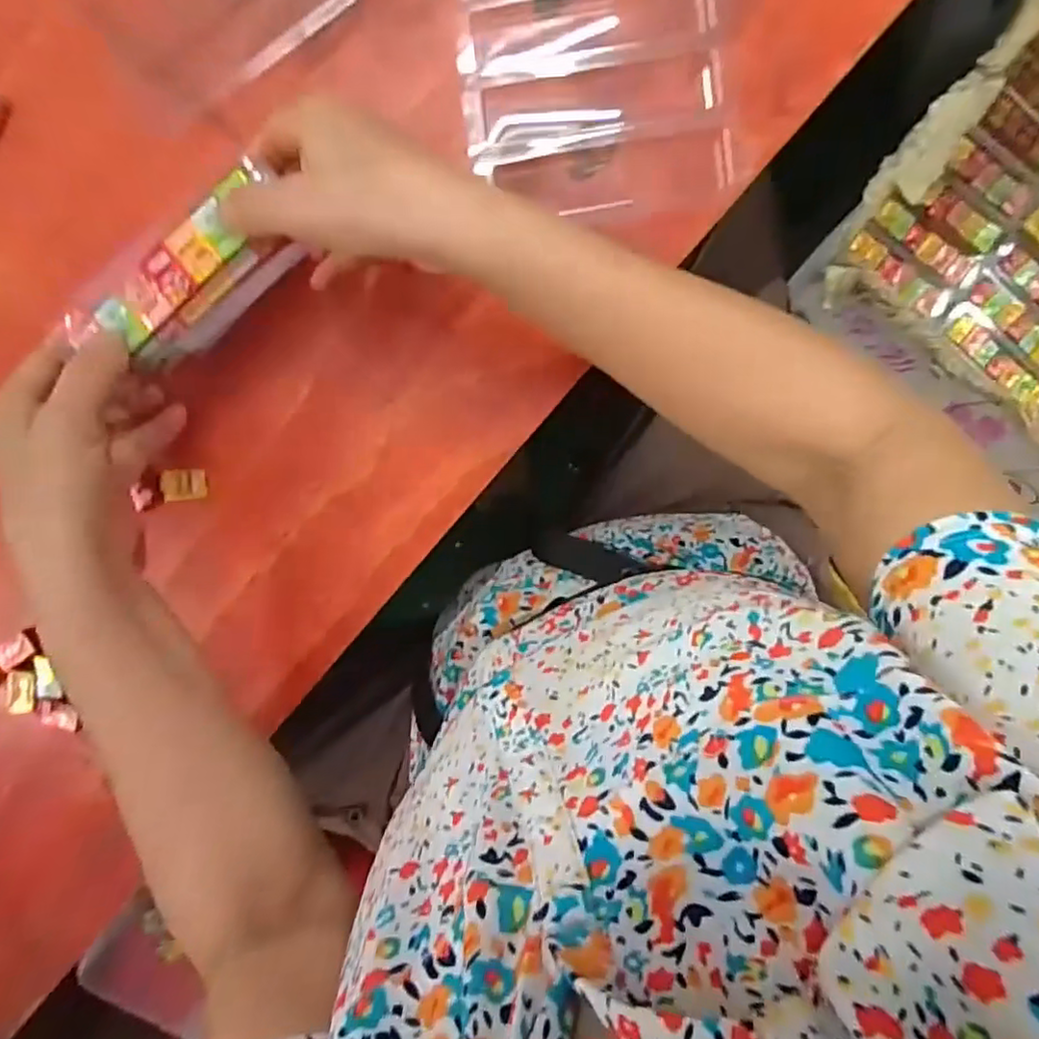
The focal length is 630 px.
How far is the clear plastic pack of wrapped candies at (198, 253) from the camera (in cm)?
30.7
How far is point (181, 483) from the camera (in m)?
0.365
